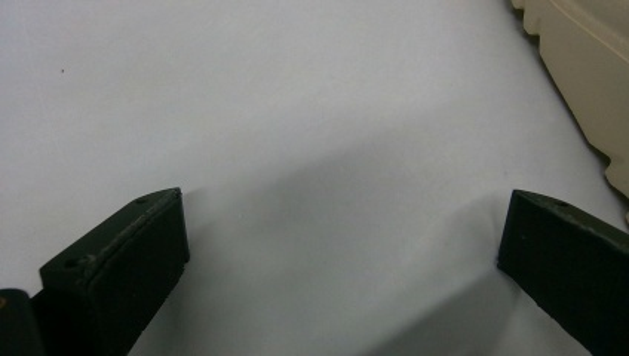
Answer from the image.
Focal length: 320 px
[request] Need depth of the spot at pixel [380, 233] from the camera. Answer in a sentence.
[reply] The camera is separated from the spot at pixel [380, 233] by 10.3 centimetres.
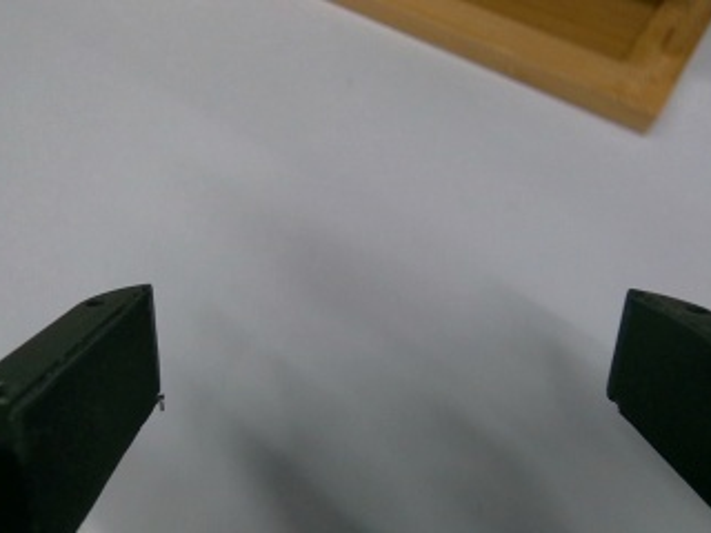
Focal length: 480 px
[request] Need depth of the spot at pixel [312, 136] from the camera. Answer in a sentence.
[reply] The camera is separated from the spot at pixel [312, 136] by 17.2 centimetres.
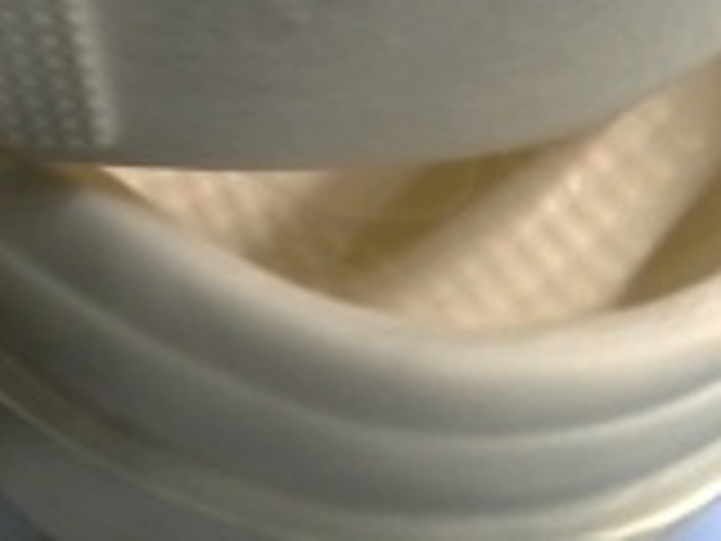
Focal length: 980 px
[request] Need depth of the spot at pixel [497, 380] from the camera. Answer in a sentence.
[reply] The camera is separated from the spot at pixel [497, 380] by 6.2 centimetres.
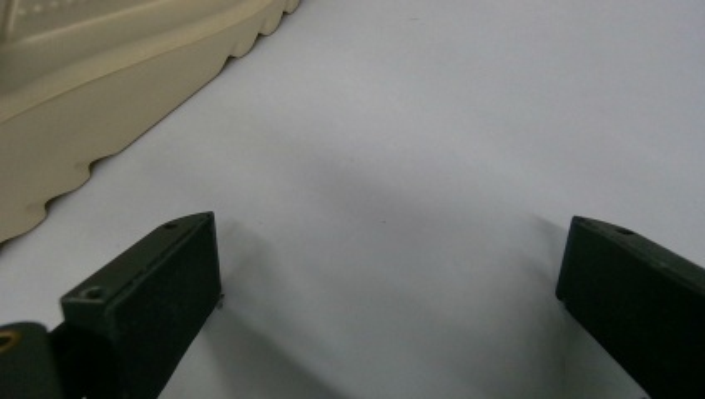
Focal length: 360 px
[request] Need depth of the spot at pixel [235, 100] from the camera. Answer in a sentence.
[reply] The camera is separated from the spot at pixel [235, 100] by 12.8 centimetres.
